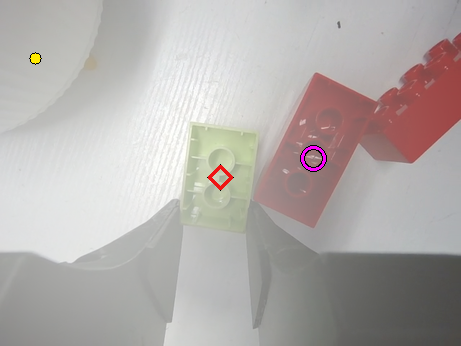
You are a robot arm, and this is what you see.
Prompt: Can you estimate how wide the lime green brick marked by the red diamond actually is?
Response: Side to side, the width of the lime green brick marked by the red diamond is about 3.1 centimetres.

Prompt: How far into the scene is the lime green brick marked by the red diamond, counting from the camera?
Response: The lime green brick marked by the red diamond is at a depth of 13.3 centimetres.

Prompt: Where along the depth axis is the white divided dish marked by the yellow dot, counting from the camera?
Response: Measured from the camera, the white divided dish marked by the yellow dot is 9.8 centimetres away.

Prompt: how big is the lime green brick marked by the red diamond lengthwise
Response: Tip to tip, the lime green brick marked by the red diamond measures about 4.7 centimetres.

